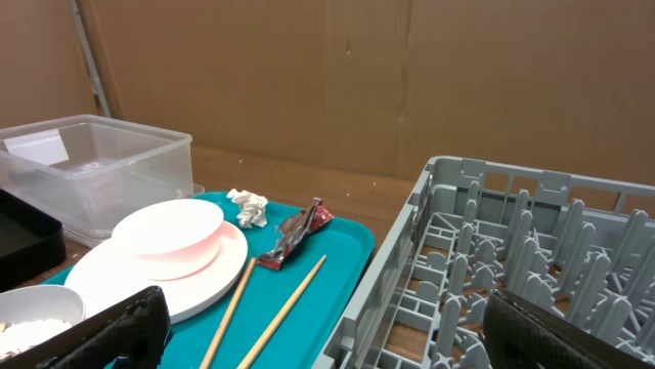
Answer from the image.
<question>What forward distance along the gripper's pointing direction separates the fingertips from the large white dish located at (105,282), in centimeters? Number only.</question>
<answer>20.2</answer>
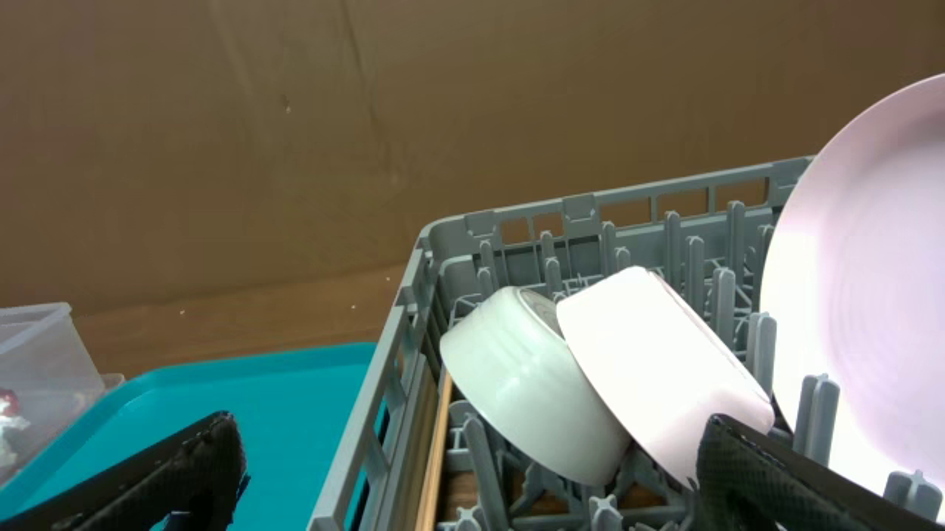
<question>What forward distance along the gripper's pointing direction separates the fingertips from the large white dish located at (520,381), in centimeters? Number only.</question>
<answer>10.7</answer>
